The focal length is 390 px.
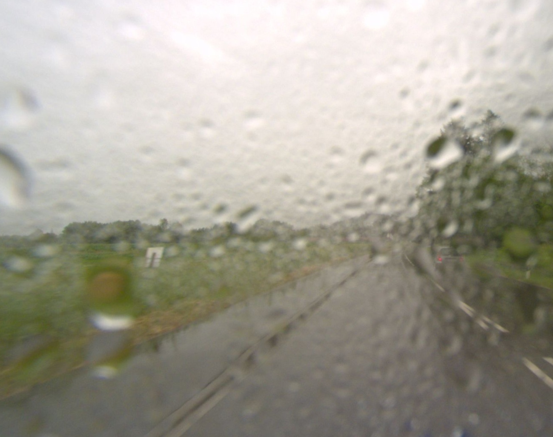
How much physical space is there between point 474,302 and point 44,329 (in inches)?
348

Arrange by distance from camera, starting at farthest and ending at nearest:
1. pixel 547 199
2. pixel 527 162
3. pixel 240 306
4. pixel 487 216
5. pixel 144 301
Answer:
1. pixel 487 216
2. pixel 527 162
3. pixel 547 199
4. pixel 240 306
5. pixel 144 301

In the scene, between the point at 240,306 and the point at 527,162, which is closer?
the point at 240,306

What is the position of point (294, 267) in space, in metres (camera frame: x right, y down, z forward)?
(1.13, 2.49, 20.12)

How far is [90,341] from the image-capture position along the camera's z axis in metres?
6.68

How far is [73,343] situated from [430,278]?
13580 millimetres

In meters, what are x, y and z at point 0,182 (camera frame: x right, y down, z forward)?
(-2.79, -0.35, 5.22)

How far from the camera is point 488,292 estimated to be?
1112 centimetres

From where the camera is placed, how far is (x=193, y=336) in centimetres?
739

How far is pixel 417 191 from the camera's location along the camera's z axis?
1962 inches

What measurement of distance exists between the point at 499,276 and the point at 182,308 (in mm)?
15056

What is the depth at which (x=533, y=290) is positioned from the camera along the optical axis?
13.2 m

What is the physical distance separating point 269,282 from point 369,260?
20.9 m

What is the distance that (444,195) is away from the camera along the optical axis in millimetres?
49641

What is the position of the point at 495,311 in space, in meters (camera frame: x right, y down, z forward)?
(5.10, 2.17, 8.00)

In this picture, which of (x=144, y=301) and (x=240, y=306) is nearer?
(x=144, y=301)

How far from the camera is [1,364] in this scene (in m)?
5.75

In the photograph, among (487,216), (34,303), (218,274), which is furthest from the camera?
(487,216)

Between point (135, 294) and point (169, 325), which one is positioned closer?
point (169, 325)

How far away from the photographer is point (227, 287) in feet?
40.6

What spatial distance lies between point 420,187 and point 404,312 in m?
44.5

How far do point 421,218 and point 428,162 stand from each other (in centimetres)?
955

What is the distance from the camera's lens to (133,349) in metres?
6.72
